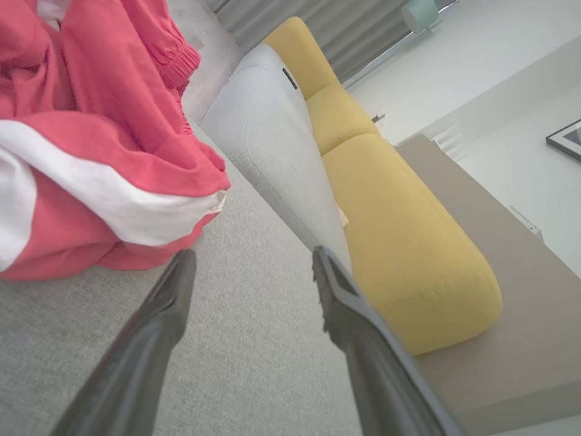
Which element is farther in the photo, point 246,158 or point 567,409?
point 567,409

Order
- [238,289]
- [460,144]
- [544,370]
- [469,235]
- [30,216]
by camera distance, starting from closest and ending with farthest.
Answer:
1. [30,216]
2. [238,289]
3. [544,370]
4. [469,235]
5. [460,144]

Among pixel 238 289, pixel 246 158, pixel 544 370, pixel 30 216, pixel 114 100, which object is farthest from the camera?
pixel 544 370

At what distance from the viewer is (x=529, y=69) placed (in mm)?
1821

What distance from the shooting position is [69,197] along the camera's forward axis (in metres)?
0.120

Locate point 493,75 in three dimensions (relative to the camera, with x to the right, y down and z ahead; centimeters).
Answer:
(122.3, -85.9, 193.9)

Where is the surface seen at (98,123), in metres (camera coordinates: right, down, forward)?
(-0.093, -0.047, 0.134)

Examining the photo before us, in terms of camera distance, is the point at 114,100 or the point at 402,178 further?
the point at 402,178

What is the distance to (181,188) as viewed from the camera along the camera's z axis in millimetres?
145

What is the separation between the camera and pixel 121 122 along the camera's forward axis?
15.5cm

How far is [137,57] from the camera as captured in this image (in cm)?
15.7

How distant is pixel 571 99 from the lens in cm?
183.2

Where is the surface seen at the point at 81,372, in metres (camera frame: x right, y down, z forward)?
(-0.103, 0.077, 0.129)

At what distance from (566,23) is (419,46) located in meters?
1.280

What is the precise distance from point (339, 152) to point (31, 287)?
1.663m

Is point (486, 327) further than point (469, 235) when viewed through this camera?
No

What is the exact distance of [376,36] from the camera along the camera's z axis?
3.409m

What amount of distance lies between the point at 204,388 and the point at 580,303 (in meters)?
1.133

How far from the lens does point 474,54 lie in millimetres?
2270

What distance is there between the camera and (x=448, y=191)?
4.917ft

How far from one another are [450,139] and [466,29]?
1.383m

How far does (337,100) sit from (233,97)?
1.477m

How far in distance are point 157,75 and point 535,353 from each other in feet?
3.687
